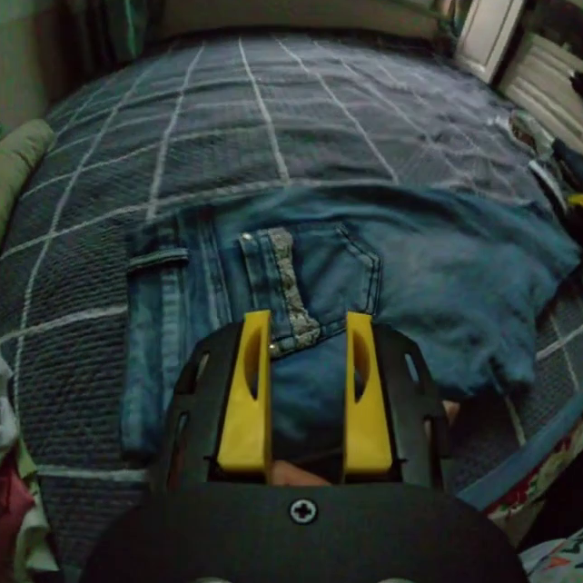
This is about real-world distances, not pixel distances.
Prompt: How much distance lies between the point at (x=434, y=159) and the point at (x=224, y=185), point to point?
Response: 0.570 m

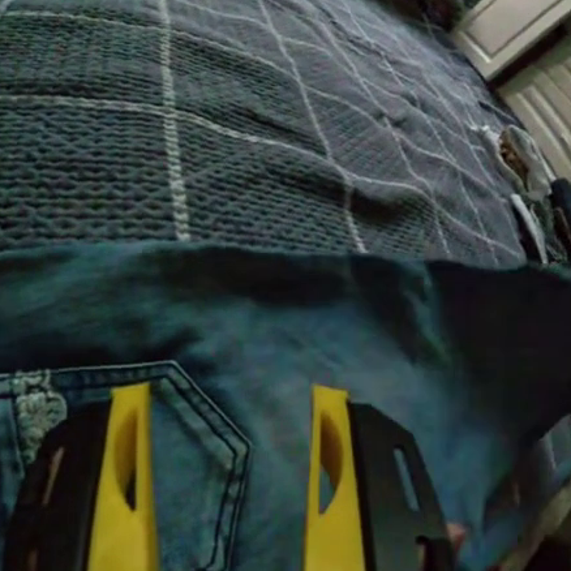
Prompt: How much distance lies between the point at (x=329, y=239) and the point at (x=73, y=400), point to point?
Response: 0.346 m

